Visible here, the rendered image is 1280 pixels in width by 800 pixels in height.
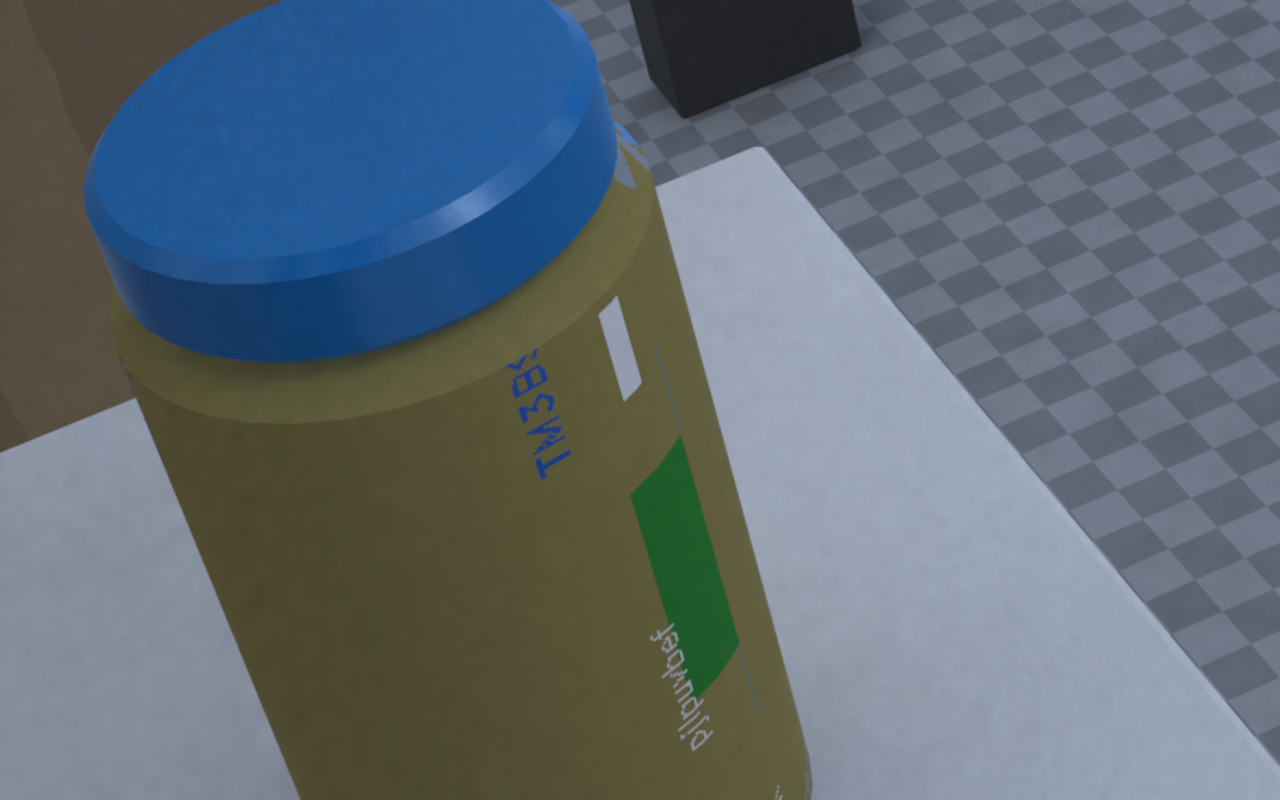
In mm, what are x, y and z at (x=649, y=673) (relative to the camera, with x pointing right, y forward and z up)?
(1, 398, -34)

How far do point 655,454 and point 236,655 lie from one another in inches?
5.46

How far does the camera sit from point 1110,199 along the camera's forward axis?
2131 millimetres

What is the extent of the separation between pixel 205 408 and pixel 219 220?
0.022 meters

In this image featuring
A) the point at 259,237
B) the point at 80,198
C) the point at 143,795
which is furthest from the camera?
the point at 80,198

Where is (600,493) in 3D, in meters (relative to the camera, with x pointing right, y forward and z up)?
(-0.005, 0.381, -0.011)

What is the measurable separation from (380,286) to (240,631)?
6.7 centimetres

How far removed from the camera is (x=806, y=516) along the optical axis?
50.0 cm

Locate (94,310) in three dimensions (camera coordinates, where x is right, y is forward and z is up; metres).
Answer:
(-0.140, 0.824, 0.023)

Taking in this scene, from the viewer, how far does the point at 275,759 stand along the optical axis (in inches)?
19.02

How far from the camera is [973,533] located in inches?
19.20

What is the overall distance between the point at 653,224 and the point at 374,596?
0.056 meters

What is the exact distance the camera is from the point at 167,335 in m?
0.371

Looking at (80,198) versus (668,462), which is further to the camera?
(80,198)

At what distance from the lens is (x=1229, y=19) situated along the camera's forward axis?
2269mm

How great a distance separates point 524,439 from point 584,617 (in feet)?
0.093

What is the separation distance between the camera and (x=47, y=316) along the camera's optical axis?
2.690 feet

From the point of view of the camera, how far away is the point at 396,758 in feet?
1.309

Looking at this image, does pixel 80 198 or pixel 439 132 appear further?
pixel 80 198

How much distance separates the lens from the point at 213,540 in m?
0.391

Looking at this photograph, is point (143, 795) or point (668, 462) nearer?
point (668, 462)

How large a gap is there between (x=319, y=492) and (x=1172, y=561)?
1511 mm

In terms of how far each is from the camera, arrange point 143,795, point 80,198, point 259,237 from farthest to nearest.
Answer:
point 80,198
point 143,795
point 259,237
